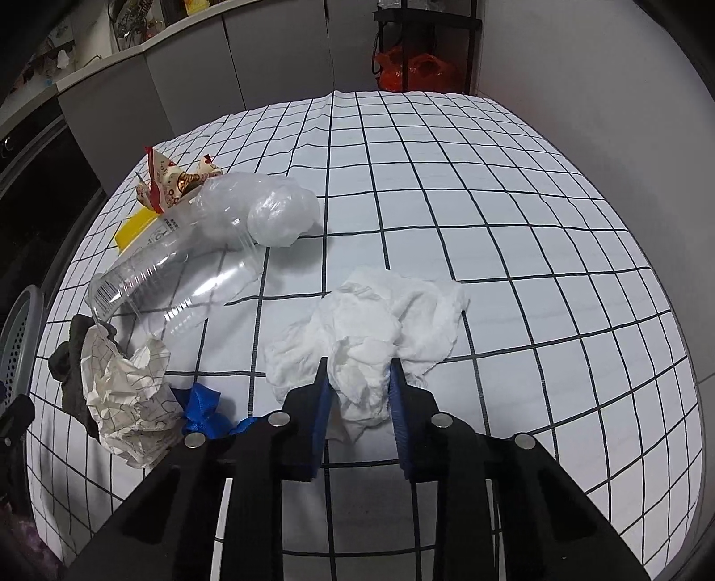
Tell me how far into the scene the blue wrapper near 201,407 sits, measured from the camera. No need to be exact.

approx. 11 cm

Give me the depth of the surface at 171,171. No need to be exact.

approx. 13 cm

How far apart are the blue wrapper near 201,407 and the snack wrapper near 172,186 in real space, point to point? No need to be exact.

approx. 13 cm

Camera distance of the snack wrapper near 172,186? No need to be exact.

approx. 13 cm

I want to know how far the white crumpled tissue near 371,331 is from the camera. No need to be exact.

approx. 13 cm

